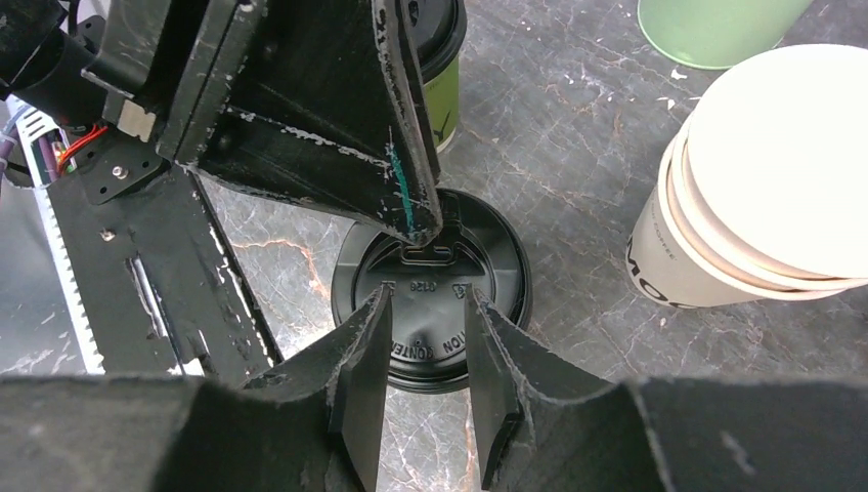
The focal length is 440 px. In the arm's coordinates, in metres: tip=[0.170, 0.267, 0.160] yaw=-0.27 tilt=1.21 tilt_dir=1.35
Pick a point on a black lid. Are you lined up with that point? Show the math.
Black lid: pixel (474, 255)
Going straight down, the gripper lands at: (440, 314)
Gap right in the image ≈ 0.015 m
Gap up in the image ≈ 0.024 m
Image right, in the arm's axes = (cos(yaw), sin(yaw)) = (cos(-0.27), sin(-0.27)) = (0.964, -0.267)
Image up, in the arm's axes = (-sin(yaw), cos(yaw)) = (0.267, 0.964)
Move = gap right * image right + gap up * image up = 0.015 * (0.964, -0.267) + 0.024 * (0.267, 0.964) = (0.021, 0.019) m
Goal = tip + move = (0.170, 0.267) + (0.021, 0.019) = (0.191, 0.286) m
Length of the move = sqrt(0.021^2 + 0.019^2) = 0.028 m
Lined up (within 0.02 m)? 0.028 >= 0.02, so no
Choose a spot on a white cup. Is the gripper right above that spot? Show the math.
White cup: pixel (674, 276)
Going straight down, the gripper lands at: (440, 314)
Gap right in the image ≈ 0.111 m
Gap up in the image ≈ 0.023 m
Image right, in the arm's axes = (cos(yaw), sin(yaw)) = (cos(-0.27), sin(-0.27)) = (0.964, -0.267)
Image up, in the arm's axes = (-sin(yaw), cos(yaw)) = (0.267, 0.964)
Move = gap right * image right + gap up * image up = 0.111 * (0.964, -0.267) + 0.023 * (0.267, 0.964) = (0.113, -0.007) m
Goal = tip + move = (0.170, 0.267) + (0.113, -0.007) = (0.283, 0.260) m
Length of the move = sqrt(0.113^2 + (-0.007)^2) = 0.113 m
Lined up (within 0.02 m)? 0.113 >= 0.02, so no
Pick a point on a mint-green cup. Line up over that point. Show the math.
Mint-green cup: pixel (709, 33)
Going straight down, the gripper lands at: (440, 314)
Gap right in the image ≈ 0.175 m
Gap up in the image ≈ 0.200 m
Image right, in the arm's axes = (cos(yaw), sin(yaw)) = (cos(-0.27), sin(-0.27)) = (0.964, -0.267)
Image up, in the arm's axes = (-sin(yaw), cos(yaw)) = (0.267, 0.964)
Move = gap right * image right + gap up * image up = 0.175 * (0.964, -0.267) + 0.200 * (0.267, 0.964) = (0.222, 0.146) m
Goal = tip + move = (0.170, 0.267) + (0.222, 0.146) = (0.392, 0.413) m
Length of the move = sqrt(0.222^2 + 0.146^2) = 0.266 m
Lined up to begin with (within 0.02 m)? 0.266 >= 0.02, so no
